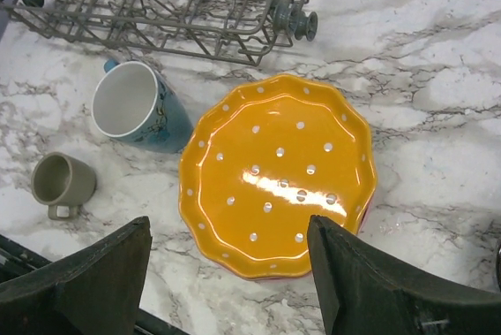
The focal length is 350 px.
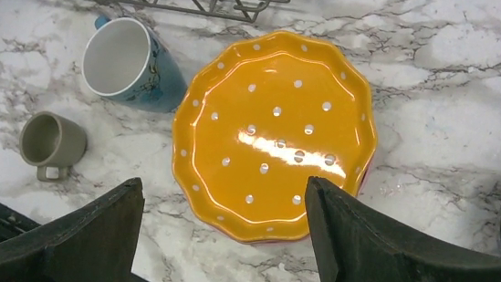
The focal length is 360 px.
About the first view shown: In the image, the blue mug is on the left.
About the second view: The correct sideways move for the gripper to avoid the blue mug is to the right.
